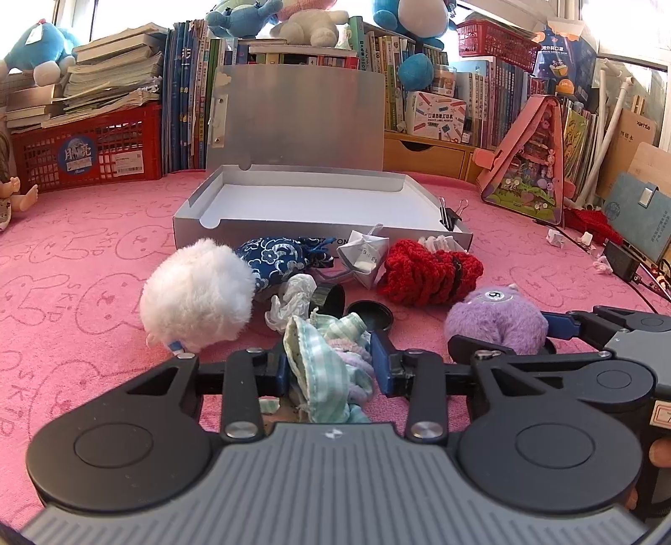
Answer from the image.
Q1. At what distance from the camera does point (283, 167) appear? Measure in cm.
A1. 46.5 cm

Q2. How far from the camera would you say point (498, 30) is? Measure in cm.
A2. 50.9 cm

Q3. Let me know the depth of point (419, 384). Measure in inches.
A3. 3.2 in

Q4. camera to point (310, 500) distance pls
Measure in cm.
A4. 4.1 cm

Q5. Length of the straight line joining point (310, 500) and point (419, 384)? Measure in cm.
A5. 4.9 cm

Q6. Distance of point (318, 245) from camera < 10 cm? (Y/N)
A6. N

